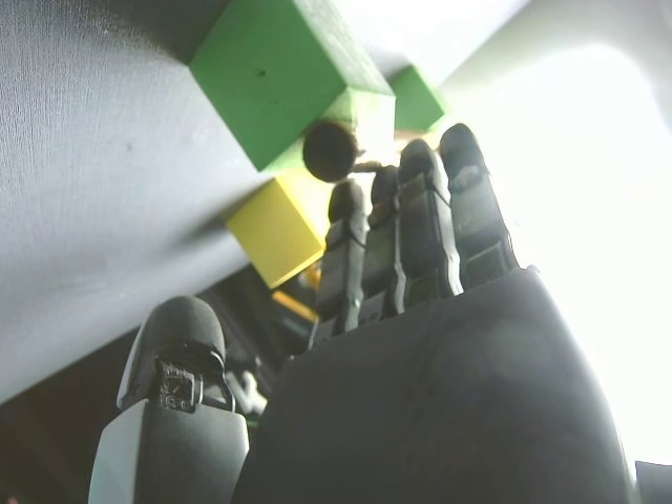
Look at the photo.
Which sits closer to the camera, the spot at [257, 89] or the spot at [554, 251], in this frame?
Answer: The spot at [257, 89], it seems.
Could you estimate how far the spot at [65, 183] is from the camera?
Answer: Its depth is about 0.188 meters.
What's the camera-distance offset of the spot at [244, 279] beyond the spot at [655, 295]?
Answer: Approximately 0.336 meters.
